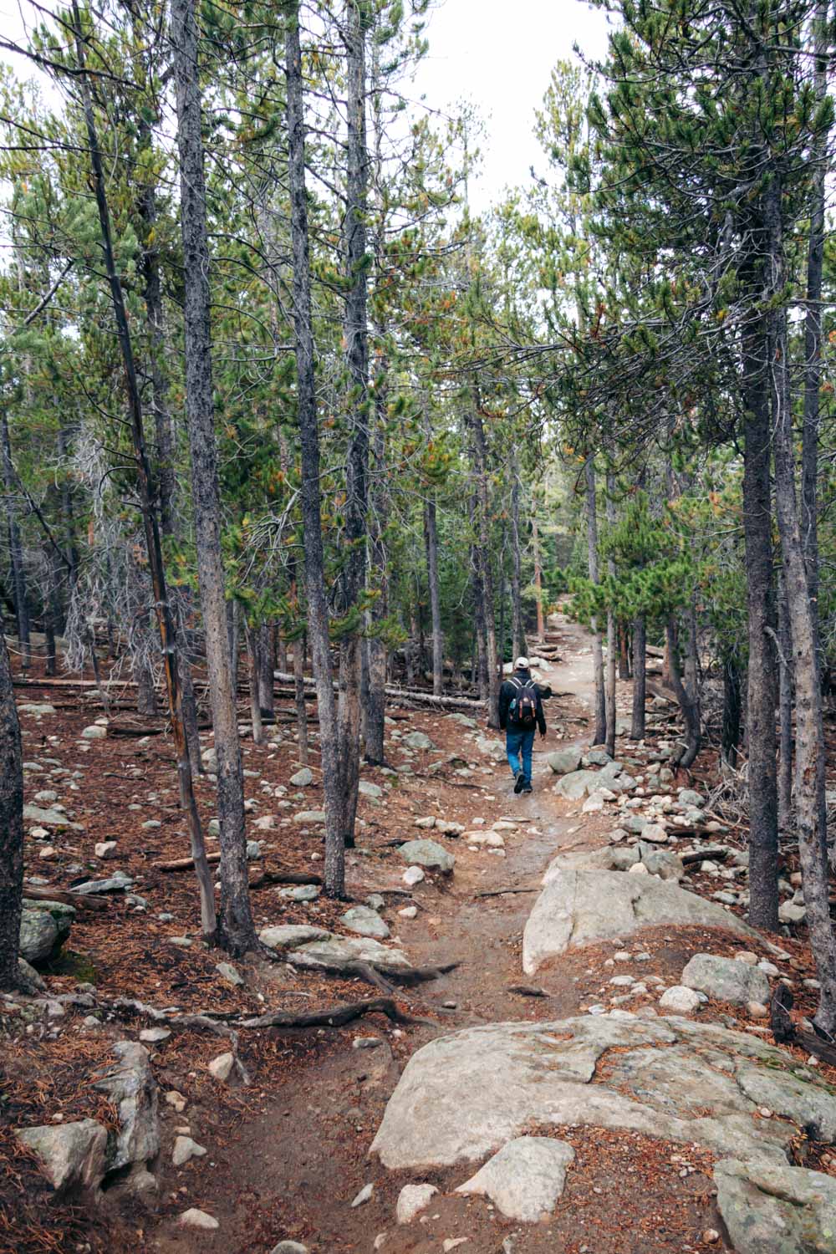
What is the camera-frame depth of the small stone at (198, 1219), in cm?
399.0
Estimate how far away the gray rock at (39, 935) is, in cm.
555.9
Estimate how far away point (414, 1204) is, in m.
3.982
